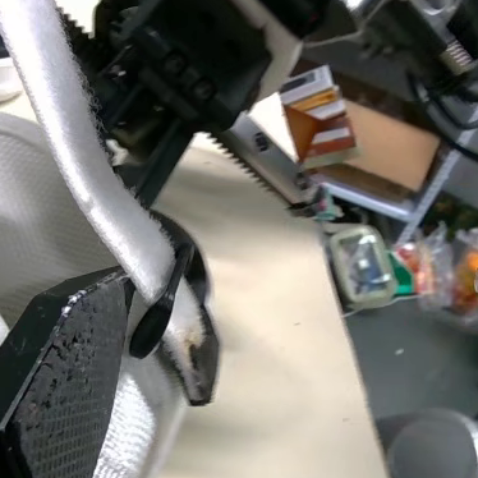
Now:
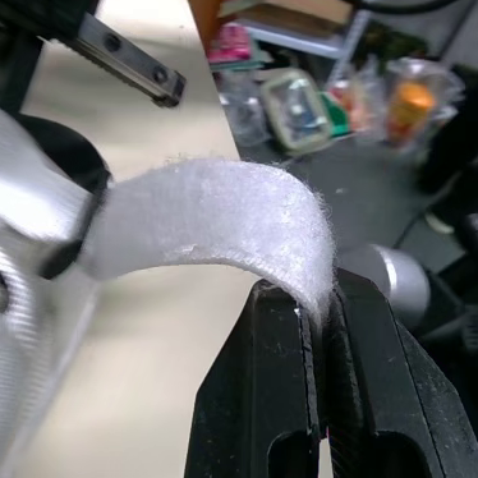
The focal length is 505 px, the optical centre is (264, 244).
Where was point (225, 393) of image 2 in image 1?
on the gripper
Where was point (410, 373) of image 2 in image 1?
on the gripper
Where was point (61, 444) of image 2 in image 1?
out of view
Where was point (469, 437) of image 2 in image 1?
on the gripper
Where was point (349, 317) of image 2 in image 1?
on the gripper
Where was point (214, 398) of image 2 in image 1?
on the gripper
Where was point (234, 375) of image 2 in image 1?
on the gripper
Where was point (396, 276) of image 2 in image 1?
out of view
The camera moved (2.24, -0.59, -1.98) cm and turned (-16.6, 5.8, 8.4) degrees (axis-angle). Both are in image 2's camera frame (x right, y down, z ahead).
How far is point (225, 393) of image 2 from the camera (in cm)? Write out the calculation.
Match in image 1: it moves with the camera, so can't triangulate
Depth by eye ~ 6.5 cm
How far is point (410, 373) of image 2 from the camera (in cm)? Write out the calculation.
Match in image 1: it moves with the camera, so can't triangulate
Depth by eye ~ 6.6 cm
